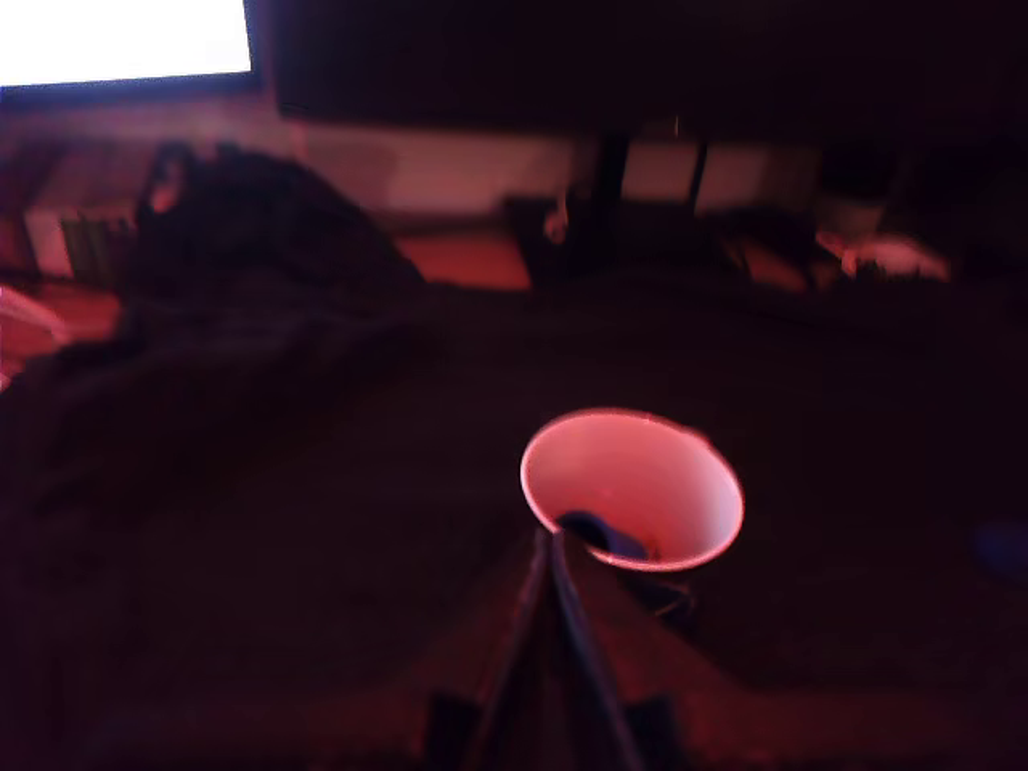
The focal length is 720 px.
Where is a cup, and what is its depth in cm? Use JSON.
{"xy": [709, 465], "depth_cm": 28.5}
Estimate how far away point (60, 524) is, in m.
0.322
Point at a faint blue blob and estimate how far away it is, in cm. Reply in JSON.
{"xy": [998, 551], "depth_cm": 36.0}
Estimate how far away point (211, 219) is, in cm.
51.6
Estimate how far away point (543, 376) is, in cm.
44.7
